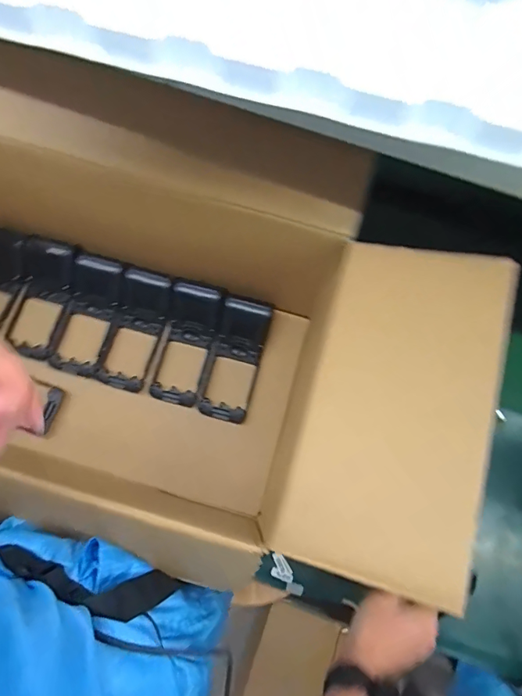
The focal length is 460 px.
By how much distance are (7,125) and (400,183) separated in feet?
1.699

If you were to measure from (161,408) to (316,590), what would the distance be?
40.2cm

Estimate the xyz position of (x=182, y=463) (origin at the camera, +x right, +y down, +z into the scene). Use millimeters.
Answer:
(-140, 205, 813)

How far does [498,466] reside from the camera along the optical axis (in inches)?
27.62

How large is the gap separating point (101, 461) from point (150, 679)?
44.1 cm

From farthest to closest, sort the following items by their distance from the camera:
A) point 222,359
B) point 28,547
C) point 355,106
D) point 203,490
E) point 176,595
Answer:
1. point 203,490
2. point 222,359
3. point 176,595
4. point 28,547
5. point 355,106

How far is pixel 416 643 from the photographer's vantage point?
1.635ft

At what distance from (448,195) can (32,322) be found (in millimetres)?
660

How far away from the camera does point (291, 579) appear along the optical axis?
63.3cm

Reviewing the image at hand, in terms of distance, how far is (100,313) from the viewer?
70.0 cm

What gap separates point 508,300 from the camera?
410 millimetres

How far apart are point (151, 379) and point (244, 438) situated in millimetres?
235

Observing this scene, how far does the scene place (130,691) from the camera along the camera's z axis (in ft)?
1.000

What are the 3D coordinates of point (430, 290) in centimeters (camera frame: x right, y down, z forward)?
(15.9, -5.4, 42.8)

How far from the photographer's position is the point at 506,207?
0.702 meters

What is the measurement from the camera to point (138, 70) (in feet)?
0.926

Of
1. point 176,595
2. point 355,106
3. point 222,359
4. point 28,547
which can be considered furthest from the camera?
point 222,359

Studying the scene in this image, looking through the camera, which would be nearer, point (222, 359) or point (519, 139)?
point (519, 139)

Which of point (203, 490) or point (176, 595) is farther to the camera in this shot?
point (203, 490)

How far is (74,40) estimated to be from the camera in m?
0.280

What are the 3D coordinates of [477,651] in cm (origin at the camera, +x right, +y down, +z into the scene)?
(30.6, 42.8, 64.4)

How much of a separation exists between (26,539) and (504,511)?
2.090 feet

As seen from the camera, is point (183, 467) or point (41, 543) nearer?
point (41, 543)
